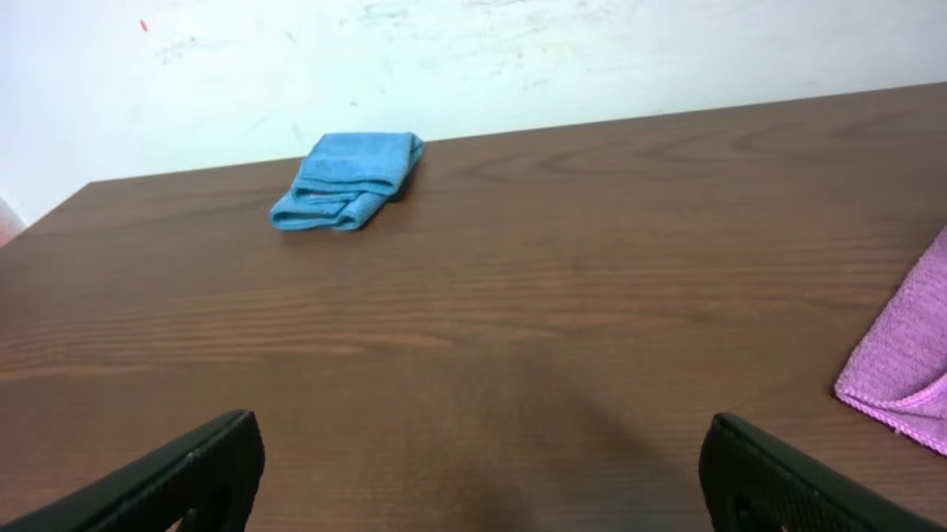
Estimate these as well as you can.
State whether the blue cloth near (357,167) appears left or right of the gripper. left
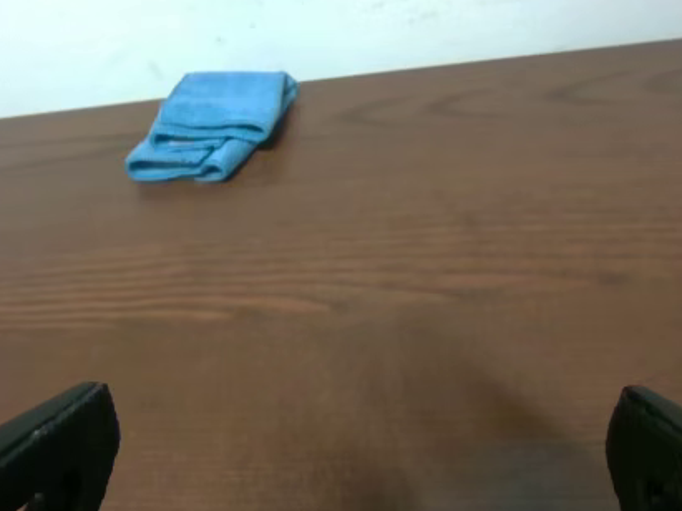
State whether the blue cloth near (223,110) appears left or right of the gripper. left
